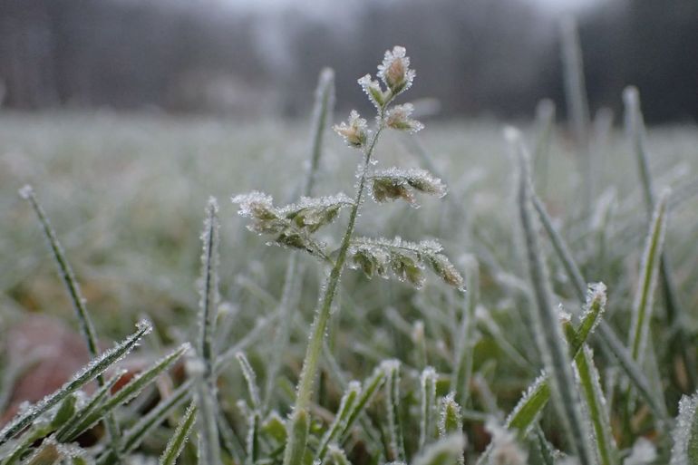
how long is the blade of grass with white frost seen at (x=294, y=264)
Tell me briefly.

I'd guess 2.0in.

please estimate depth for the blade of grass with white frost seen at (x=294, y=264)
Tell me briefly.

The camera is 5.6in from the blade of grass with white frost seen at (x=294, y=264).

